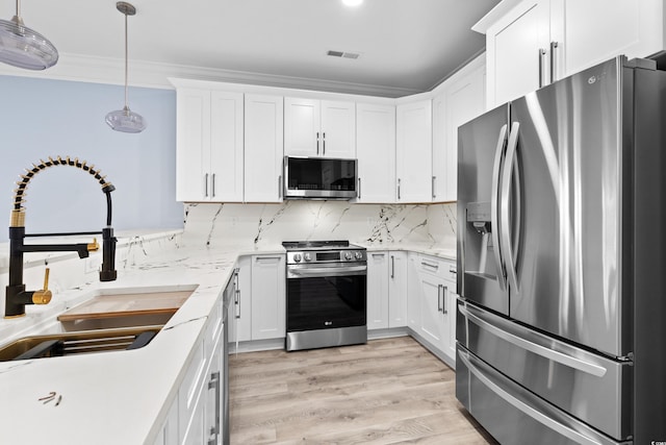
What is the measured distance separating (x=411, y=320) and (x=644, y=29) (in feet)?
8.58

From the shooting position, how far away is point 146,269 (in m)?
1.97

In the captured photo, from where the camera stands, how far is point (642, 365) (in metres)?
1.14

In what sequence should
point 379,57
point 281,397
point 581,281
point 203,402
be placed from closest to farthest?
point 203,402 < point 581,281 < point 281,397 < point 379,57

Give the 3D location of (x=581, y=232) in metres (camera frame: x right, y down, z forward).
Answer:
(0.92, 0.04, 1.22)

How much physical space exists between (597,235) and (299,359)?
2332mm

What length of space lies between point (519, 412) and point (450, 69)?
307 cm

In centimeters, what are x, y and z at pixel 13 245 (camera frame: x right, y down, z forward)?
(-95, 7, 98)

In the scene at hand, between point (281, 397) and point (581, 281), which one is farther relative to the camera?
point (281, 397)

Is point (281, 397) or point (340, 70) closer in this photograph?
point (281, 397)

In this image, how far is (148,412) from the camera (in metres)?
0.52

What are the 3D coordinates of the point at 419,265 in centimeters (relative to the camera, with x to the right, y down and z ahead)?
(79, 39, 302)

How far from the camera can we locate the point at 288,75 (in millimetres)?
3504

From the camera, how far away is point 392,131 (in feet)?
11.4

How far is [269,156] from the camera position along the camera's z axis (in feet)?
10.5

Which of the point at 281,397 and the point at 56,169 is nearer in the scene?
the point at 281,397

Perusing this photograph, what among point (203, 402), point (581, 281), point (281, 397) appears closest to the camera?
point (203, 402)

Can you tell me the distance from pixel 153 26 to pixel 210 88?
2.05 feet

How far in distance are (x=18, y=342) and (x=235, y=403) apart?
58.5 inches

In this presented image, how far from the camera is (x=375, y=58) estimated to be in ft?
10.3

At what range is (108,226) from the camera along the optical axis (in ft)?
3.95

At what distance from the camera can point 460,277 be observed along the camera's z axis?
6.50 ft

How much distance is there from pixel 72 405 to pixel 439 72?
377cm
